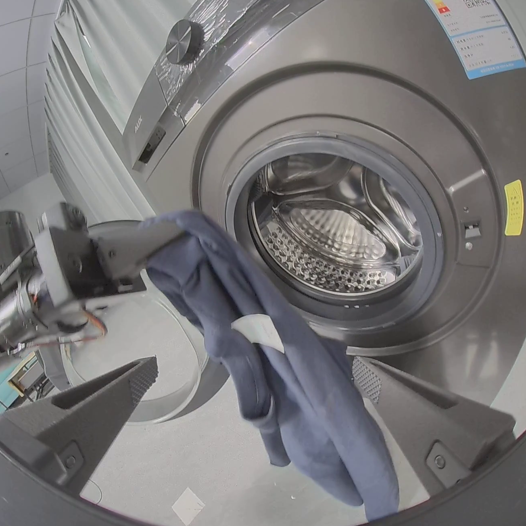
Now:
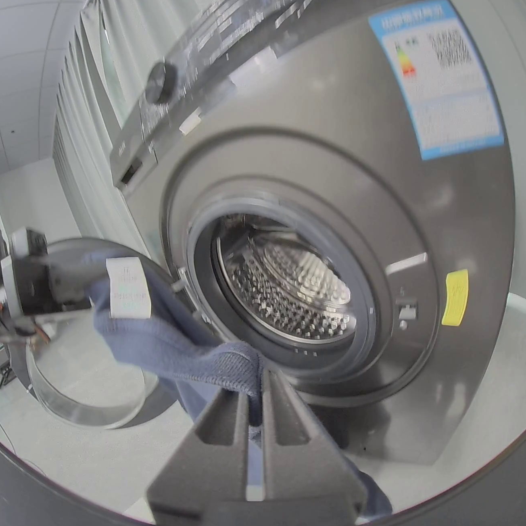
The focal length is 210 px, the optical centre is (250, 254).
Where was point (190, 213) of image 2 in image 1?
[227, 173]
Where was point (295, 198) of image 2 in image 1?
[351, 130]
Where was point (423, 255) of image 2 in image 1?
[481, 171]
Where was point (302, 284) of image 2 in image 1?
[332, 247]
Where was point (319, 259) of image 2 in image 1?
[349, 215]
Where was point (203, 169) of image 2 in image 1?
[240, 121]
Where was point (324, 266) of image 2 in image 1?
[355, 221]
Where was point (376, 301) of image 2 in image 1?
[441, 224]
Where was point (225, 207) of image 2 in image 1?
[271, 155]
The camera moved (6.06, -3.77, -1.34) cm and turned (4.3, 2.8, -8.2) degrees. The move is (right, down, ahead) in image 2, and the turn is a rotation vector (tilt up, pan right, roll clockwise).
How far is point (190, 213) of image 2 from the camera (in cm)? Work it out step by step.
Match in image 1: (227, 173)
Lens distortion: small
Corrected for the turn = (227, 173) rotated by (-4.3, -2.8, 8.2) degrees = (228, 187)
Shift in x = 228 - 190 = 38 px
Pixels from centre = 228 - 250 = -22 px
Depth = (focal length * move right - pixels from centre * move ahead) / shift = (210 * 6.06 - (-22) * (-1.34)) / 38 = (1272.6 - 29.48) / 38 = 1243.12 / 38 = 32.7 cm
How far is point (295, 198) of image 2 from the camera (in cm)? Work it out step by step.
Match in image 1: (351, 130)
Lens distortion: too large to triangulate
Estimated depth: about 20.3 cm
